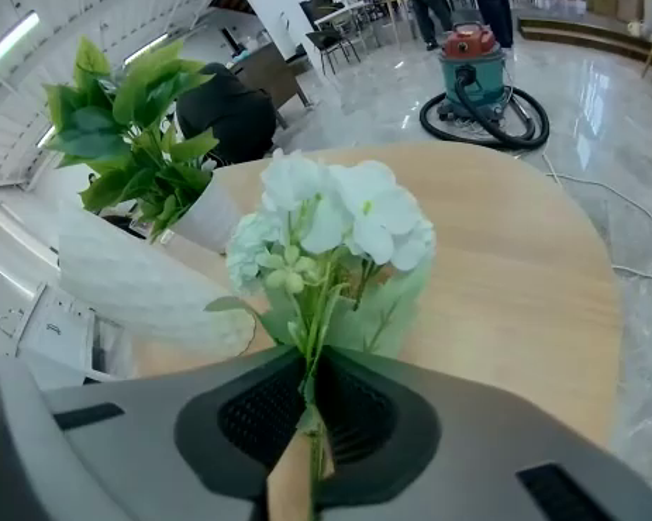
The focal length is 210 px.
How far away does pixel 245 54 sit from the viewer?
1258 mm

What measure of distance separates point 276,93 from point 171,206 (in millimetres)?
2031

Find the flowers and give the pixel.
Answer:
(331, 223)

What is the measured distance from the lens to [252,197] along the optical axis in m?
0.375

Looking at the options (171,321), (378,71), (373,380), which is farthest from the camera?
(378,71)

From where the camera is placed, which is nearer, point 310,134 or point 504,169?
point 504,169

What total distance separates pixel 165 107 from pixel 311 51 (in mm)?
4517

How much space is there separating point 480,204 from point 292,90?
223.7 cm

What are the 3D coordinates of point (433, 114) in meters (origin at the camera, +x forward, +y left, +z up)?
(0.979, -0.612, 0.807)

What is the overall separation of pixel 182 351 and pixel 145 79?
13.48 inches

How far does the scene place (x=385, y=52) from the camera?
2082 mm

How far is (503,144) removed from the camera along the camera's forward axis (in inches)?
26.69

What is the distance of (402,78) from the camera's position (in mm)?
1433

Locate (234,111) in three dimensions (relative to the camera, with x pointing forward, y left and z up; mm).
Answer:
(1157, 606, 982)

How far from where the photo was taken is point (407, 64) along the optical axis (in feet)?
5.166

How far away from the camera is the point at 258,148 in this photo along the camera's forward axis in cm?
142.3

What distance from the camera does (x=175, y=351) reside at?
26.4cm

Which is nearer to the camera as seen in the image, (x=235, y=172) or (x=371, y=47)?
(x=235, y=172)
